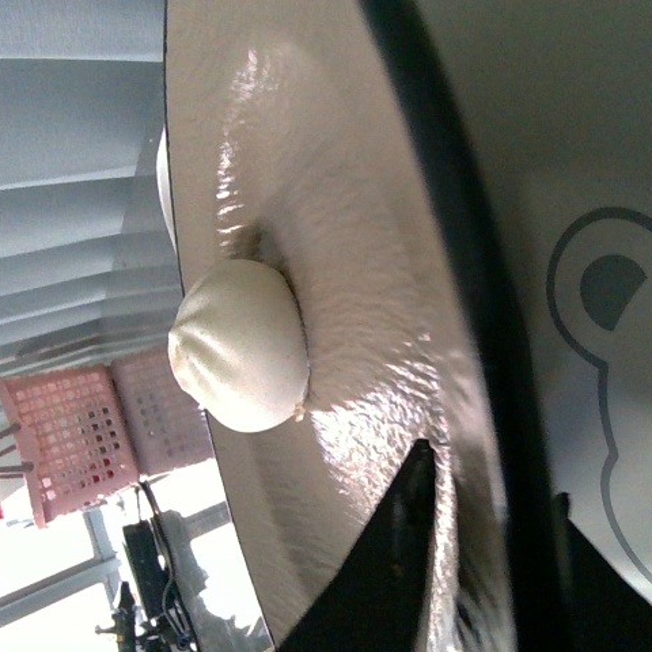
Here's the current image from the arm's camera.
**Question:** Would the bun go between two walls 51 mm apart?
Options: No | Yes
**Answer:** Yes

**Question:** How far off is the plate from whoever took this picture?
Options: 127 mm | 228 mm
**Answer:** 127 mm

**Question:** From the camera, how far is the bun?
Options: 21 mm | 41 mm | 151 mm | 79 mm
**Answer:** 151 mm

